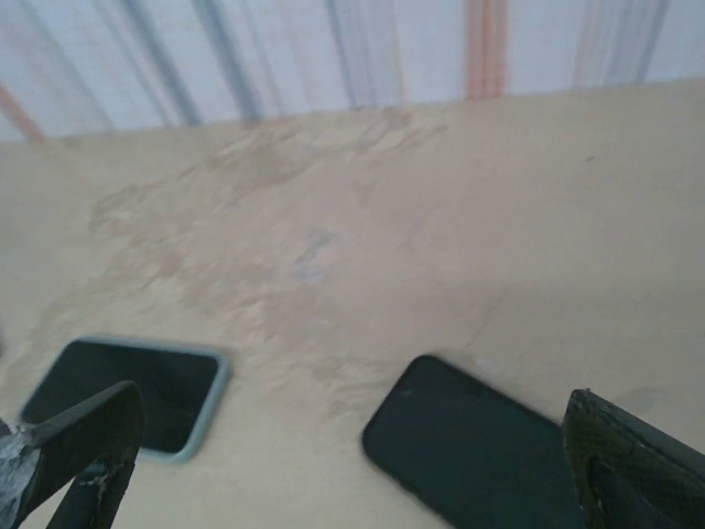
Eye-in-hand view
<question>Tell me the distance between the camera and the spot at pixel (158,356).</question>
<answer>317 mm</answer>
<question>hey which is further back, the spot at pixel (49,65) or the spot at pixel (702,150)</question>
<answer>The spot at pixel (49,65)</answer>
<question>Could you estimate how far the spot at pixel (448,468) is from the camera?</question>
<answer>227 mm</answer>
